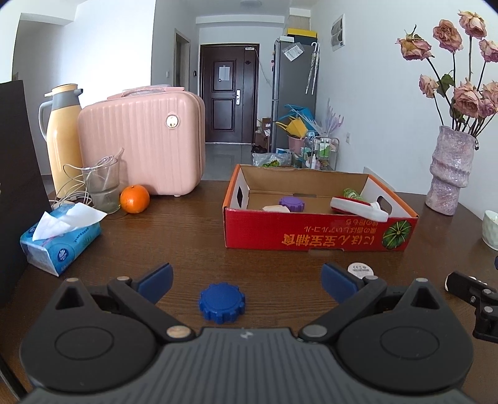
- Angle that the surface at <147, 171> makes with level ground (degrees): 88 deg
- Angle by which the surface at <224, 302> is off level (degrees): 2 deg
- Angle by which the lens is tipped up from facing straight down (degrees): 65 deg
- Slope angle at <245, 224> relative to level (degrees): 86 deg
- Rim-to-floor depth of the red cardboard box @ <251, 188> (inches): 3 in
